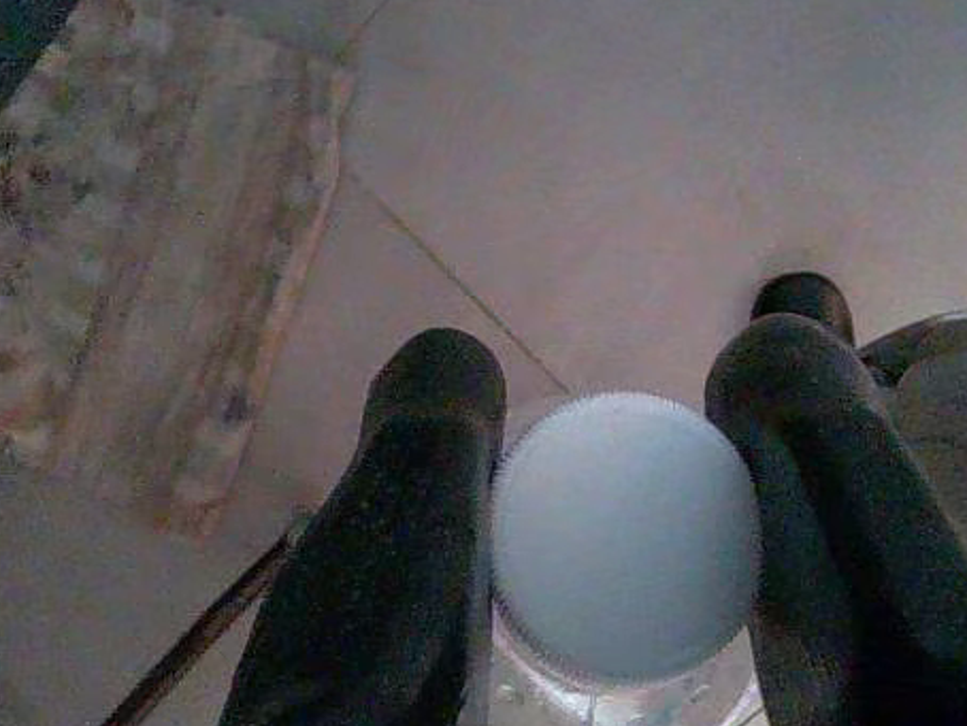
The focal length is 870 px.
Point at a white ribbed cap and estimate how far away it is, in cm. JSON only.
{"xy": [623, 495], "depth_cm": 8.1}
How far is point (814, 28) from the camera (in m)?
0.562
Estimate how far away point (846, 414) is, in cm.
8.0
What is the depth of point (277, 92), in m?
0.630
